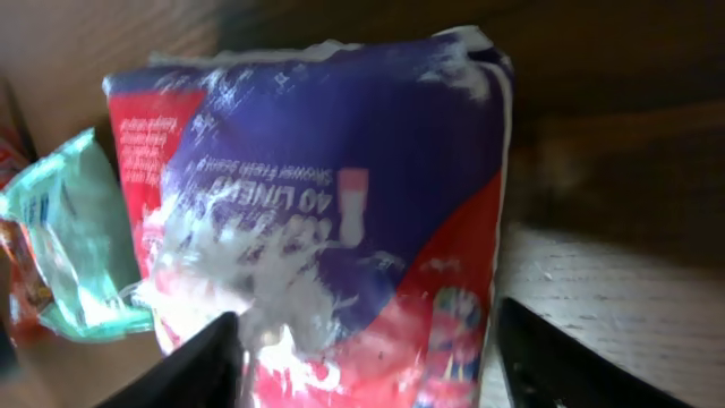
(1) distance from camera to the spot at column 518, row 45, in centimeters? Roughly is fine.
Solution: approx. 10 cm
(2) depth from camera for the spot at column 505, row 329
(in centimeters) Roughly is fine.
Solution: approx. 8 cm
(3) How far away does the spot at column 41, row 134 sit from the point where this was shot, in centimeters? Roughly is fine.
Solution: approx. 28 cm
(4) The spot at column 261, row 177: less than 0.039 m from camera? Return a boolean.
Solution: false
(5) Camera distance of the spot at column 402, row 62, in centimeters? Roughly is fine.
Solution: approx. 7 cm
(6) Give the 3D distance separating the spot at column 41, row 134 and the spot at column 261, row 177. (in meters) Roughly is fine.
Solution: approx. 0.29 m
